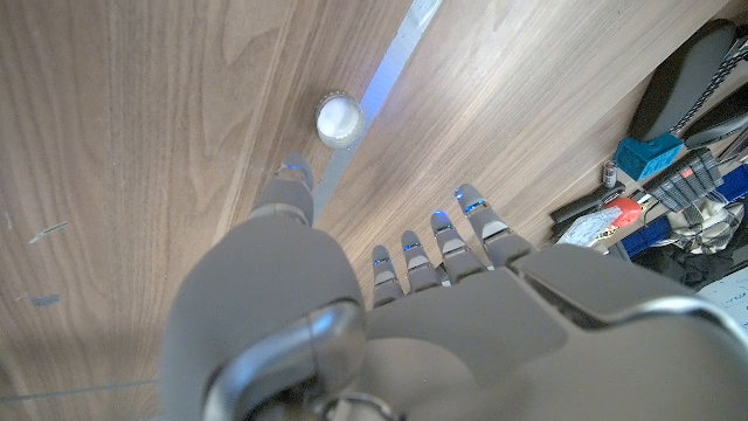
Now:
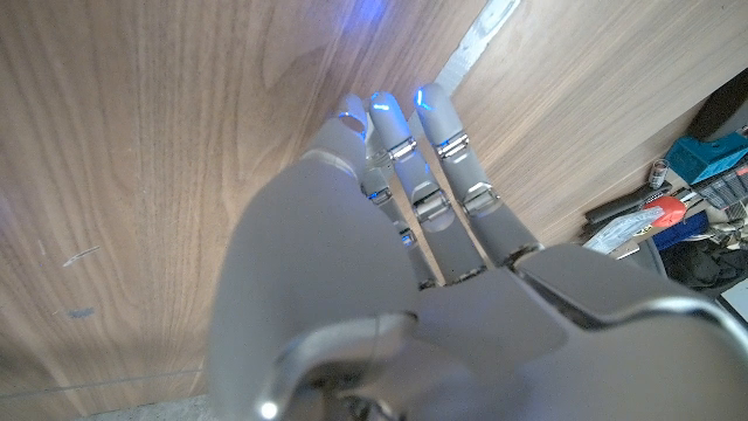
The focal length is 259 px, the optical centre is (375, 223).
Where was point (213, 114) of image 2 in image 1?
[179, 87]
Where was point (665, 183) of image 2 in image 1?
[618, 183]
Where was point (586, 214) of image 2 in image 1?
[551, 214]
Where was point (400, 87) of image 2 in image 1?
[349, 70]
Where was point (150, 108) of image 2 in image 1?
[120, 78]
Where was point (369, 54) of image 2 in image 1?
[318, 37]
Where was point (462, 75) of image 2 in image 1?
[404, 61]
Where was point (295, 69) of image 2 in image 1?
[252, 48]
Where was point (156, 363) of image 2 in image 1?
[123, 368]
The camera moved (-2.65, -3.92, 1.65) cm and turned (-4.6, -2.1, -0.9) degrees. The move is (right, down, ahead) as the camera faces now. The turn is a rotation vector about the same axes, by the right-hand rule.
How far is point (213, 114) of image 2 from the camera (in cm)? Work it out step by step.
In image 1: (179, 87)
Lens distortion: small, but non-square pixels can throw off triangulation
Depth by eye ≈ 15.1 cm
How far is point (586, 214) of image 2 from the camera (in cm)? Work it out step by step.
In image 1: (551, 214)
Lens distortion: small
With the camera's turn undone = (551, 214) rotated by (4.6, 2.1, 0.9) degrees = (567, 196)
Parallax in x = 567 - 586 = -19 px
Pixels from centre = 567 - 375 = 192 px
Depth = (focal length × move right - pixels from centre × move ahead) / parallax = (259 × (-2.65) - 192 × 1.65) / (-19) = (-686.35 - 316.8) / (-19) = -1003.15 / (-19) = 52.8 cm
